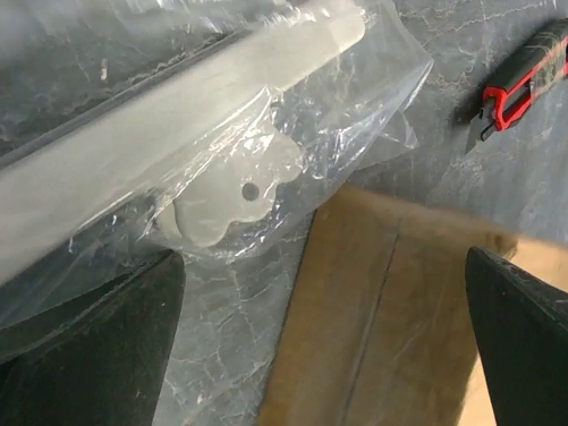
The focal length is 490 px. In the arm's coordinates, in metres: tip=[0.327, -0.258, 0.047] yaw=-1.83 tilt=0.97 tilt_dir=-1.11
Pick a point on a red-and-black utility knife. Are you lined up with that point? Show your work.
Red-and-black utility knife: at (542, 62)
Spot straight below the gripper: (256, 236)
Gap right in the image ≈ 0.214 m
Gap up in the image ≈ 0.052 m
Image right, in the arm's axes = (cos(yaw), sin(yaw)) = (cos(-1.83), sin(-1.83)) = (-0.256, -0.967)
Image up, in the arm's axes = (-sin(yaw), cos(yaw)) = (0.967, -0.256)
Move = gap right * image right + gap up * image up = 0.214 * (-0.256, -0.967) + 0.052 * (0.967, -0.256) = (-0.005, -0.220) m
Target = tip + move = (0.327, -0.258) + (-0.005, -0.220) = (0.322, -0.478) m
Length of the move = sqrt((-0.005)^2 + (-0.220)^2) = 0.220 m
Lined up (within 0.02 m)? 0.220 >= 0.02, so no
